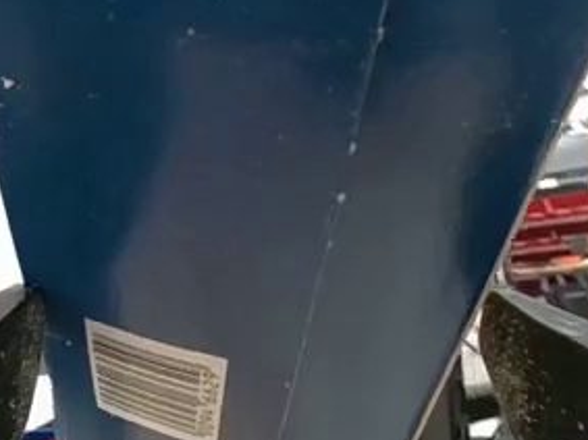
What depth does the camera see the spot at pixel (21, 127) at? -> Roughly 0.080 m from the viewpoint.
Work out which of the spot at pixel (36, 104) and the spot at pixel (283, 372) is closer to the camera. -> the spot at pixel (36, 104)
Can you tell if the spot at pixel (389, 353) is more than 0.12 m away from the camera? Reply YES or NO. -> NO.
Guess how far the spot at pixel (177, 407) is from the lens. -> 0.110 m, roughly.
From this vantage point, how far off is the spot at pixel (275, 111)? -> Approximately 0.072 m.
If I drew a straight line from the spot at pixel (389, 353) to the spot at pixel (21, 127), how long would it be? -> That's roughly 0.056 m.
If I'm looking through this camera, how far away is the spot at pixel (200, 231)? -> 0.085 m from the camera.
